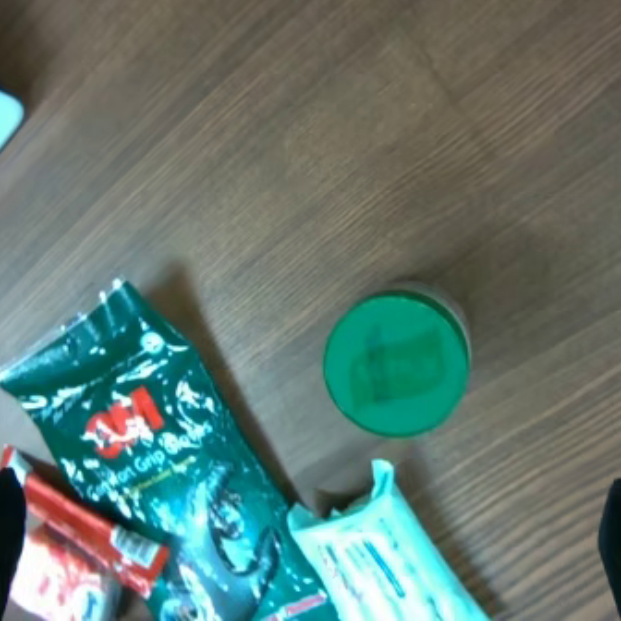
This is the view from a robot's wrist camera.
**If a tracker's offset is estimated x minus true x (rightward positive), and it put the estimate on the printed barcode when the truth was the packet @ <374, 555>, is the offset positive or negative?**
negative

**Want the printed barcode farther from the image centre? Push it from which side, right or left?**
right

**A graduated filter darkens the photo progressively toward its top edge. Which of the green lid or the printed barcode gets darkened more?**
the green lid

**Which is safer from a crop that removes the top part of the photo, the packet @ <374, 555> or the green lid?**
the packet

